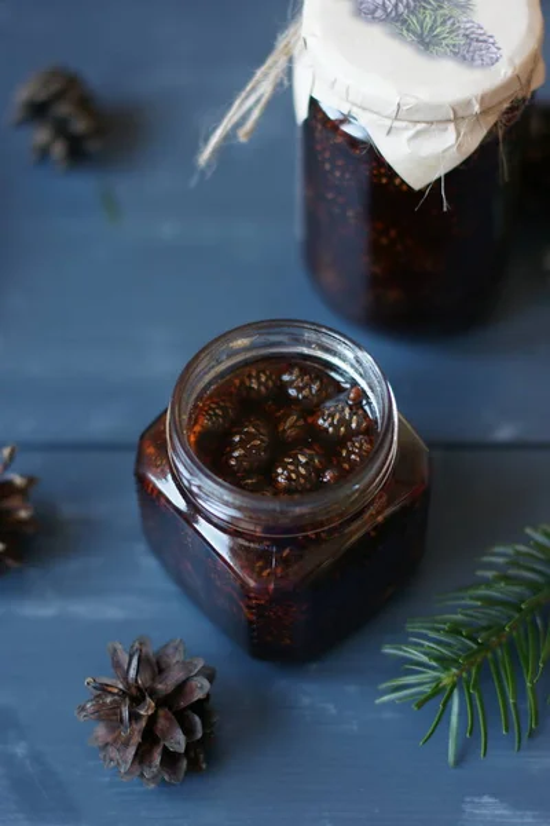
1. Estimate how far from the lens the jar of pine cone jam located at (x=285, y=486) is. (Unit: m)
Approximately 0.540 m
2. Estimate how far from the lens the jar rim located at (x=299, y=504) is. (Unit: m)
Approximately 0.522 m
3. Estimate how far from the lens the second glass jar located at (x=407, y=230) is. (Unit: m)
Approximately 0.586 m
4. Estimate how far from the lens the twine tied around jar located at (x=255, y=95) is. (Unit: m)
Approximately 0.586 m
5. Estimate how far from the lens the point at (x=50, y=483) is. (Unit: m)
Approximately 0.611 m
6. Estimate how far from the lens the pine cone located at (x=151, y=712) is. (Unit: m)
Approximately 0.543 m
